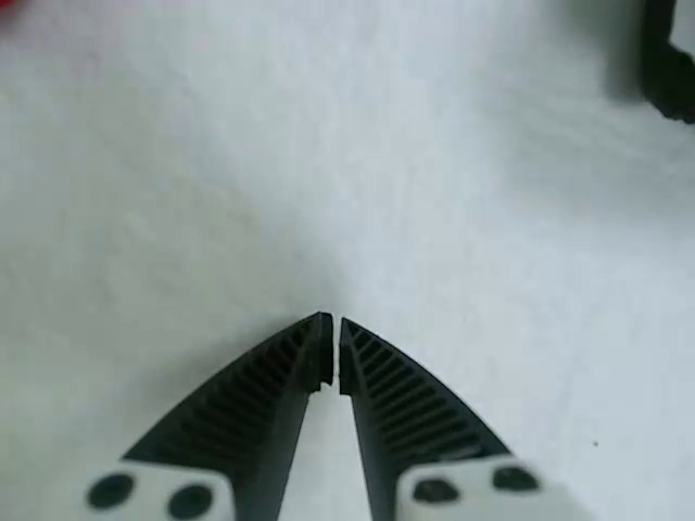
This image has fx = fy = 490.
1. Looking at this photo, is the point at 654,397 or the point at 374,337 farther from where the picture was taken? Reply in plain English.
Comparing the point at 374,337 and the point at 654,397, the more distant object is the point at 654,397.
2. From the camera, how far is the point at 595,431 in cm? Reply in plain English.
The camera is separated from the point at 595,431 by 13.9 centimeters.
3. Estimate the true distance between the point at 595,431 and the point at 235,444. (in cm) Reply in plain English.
The point at 595,431 and the point at 235,444 sit about 10.5 centimeters from each other.
